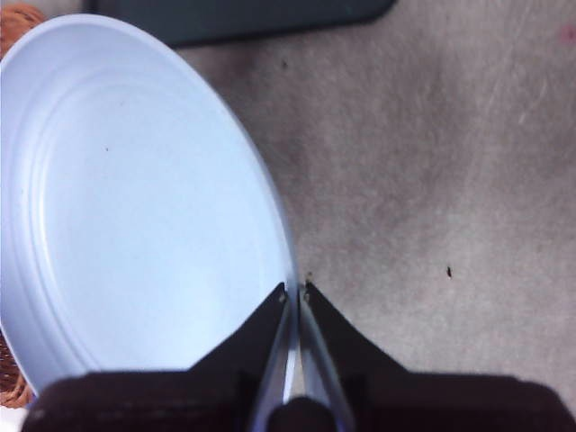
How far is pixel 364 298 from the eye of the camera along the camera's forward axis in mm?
251

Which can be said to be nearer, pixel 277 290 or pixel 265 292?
pixel 277 290

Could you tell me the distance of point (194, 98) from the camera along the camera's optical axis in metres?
0.153

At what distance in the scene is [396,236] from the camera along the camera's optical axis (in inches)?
9.55

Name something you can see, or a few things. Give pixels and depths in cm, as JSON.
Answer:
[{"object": "light-blue plate", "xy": [136, 207], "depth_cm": 19.2}]

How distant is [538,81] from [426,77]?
57 mm

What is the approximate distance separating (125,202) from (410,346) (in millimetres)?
176

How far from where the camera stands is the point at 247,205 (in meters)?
0.157

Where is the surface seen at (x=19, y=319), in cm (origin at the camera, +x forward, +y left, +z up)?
(22.3, 15.1, -5.7)

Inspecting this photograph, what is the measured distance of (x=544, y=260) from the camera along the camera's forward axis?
0.211 metres

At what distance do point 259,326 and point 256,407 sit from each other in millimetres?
25

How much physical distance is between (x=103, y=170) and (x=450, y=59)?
0.194 m

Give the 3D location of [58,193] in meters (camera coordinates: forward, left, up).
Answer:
(0.213, 0.123, 0.011)

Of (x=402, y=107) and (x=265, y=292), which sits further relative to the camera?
(x=402, y=107)

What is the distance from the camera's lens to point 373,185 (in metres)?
0.248

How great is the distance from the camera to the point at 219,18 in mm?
288

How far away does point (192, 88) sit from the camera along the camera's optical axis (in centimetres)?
15.1

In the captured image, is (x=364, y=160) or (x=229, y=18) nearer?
(x=364, y=160)
